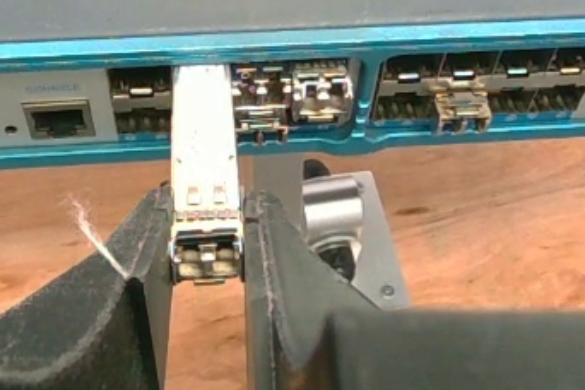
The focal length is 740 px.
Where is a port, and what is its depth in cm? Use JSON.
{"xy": [57, 120], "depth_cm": 18.4}
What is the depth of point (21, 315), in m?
0.08
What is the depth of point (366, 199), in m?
0.50
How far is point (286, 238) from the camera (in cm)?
11.4
